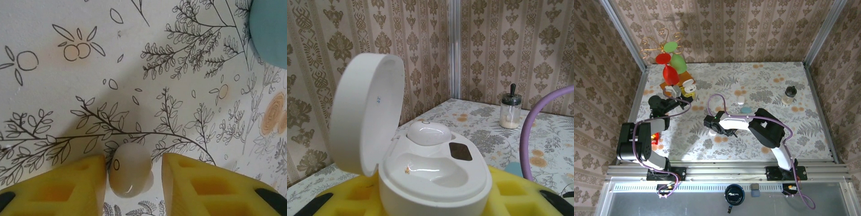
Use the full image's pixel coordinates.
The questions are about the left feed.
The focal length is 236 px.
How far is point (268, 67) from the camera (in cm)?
16.3
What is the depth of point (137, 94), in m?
0.094
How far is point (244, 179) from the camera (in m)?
0.069
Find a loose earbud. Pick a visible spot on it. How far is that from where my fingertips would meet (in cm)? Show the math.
Where the fingertips would meet: at (133, 165), depth ≈ 9.3 cm
Loose earbud: at (130, 166), depth ≈ 8.7 cm
Ahead = object depth - fingertip depth = 8.7 - 9.3 = -0.6 cm
Right of the fingertips ≈ -0.1 cm
Down from the fingertips ≈ -0.2 cm
Distance = √(ahead² + right² + down²) = √((-0.6)² + (-0.1)² + (-0.2)²) = 0.6 cm
